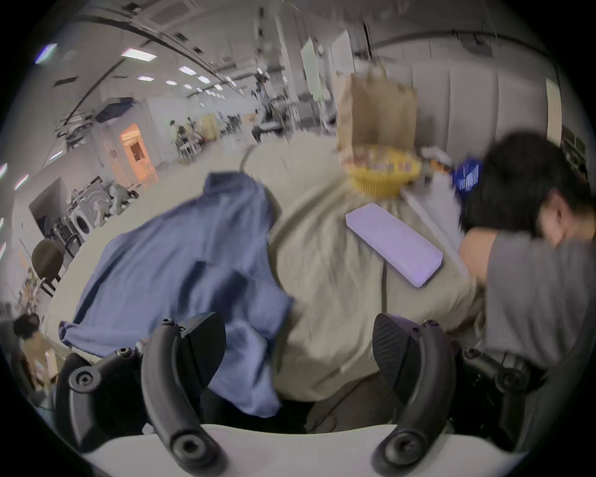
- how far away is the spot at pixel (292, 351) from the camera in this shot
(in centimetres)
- I'd say 16.5 cm.
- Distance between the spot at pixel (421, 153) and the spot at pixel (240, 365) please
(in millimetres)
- roughly 705 mm
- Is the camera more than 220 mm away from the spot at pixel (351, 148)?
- yes
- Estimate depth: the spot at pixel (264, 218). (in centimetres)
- 32.6 cm from the camera.
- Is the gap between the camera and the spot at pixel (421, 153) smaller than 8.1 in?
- no
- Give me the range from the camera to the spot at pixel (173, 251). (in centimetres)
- Depth: 32.1 cm.
